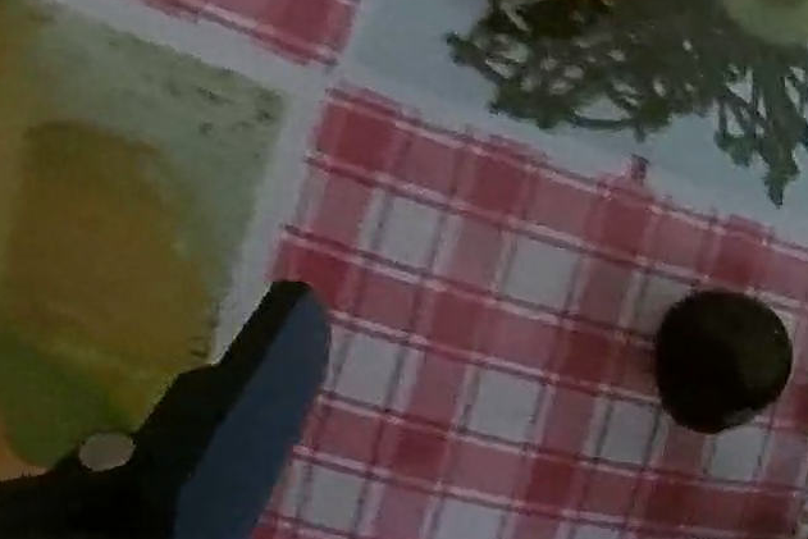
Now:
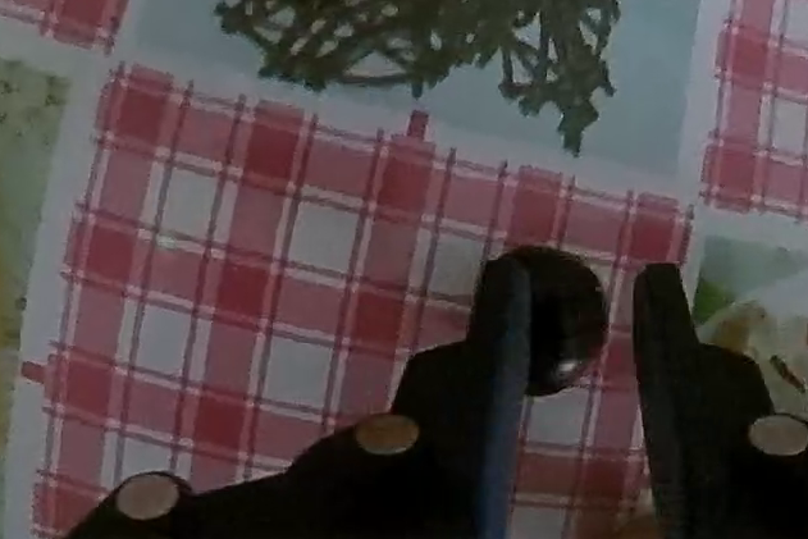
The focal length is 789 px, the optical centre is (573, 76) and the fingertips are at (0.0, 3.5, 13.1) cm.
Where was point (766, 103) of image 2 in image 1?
out of view
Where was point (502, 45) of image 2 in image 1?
[718, 97]
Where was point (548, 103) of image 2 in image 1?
[756, 155]
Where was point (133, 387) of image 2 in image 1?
[331, 414]
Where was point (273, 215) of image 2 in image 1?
[493, 249]
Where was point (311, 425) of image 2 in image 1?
[512, 458]
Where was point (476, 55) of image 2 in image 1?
[695, 105]
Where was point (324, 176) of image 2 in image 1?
[547, 213]
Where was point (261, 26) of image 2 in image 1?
[493, 60]
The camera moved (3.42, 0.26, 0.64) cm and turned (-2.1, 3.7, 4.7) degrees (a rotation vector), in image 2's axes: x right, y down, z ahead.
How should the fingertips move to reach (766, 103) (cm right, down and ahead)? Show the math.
Match in image 1: out of view, so can't triangulate
Estimated depth: about 17.8 cm
Right of the camera = (x - centre x) * depth / focal length = (766 - 573) * 17.8 / 789 = 4.4 cm
Down from the camera = (y - centre y) * depth / focal length = (103 - 76) * 17.8 / 789 = 0.6 cm
Offset = (right, down, depth) - fingertips = (4.4, 0.6, 17.8) - (0.0, 3.5, 13.1) = (4.4, -2.9, 4.7) cm
Between the fingers? no
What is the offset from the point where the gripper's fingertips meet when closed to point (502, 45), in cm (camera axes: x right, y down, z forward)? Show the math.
Match in image 1: (718, 97)
Lens distortion: small
Without the rotation = (718, 97) rotated by (2.1, -3.7, -4.7) degrees = (666, 58)
Shift in x = 666 - 502 = 164 px
Pixels from centre = 666 - 573 = 93 px
Depth = (focal length * move right - pixels from centre * move ahead) / shift = (789 * 3.42 - 93 * 0.64) / 164 = (2698.38 - 59.52) / 164 = 2638.86 / 164 = 16.1 cm
Right of the camera = (x - centre x) * depth / focal length = (502 - 573) * 16.1 / 789 = -1.4 cm
Down from the camera = (y - centre y) * depth / focal length = (45 - 76) * 16.1 / 789 = -0.6 cm
Offset = (right, down, depth) - fingertips = (-1.4, -0.6, 16.1) - (0.0, 3.5, 13.1) = (-1.4, -4.1, 3.0) cm
Between the fingers? no
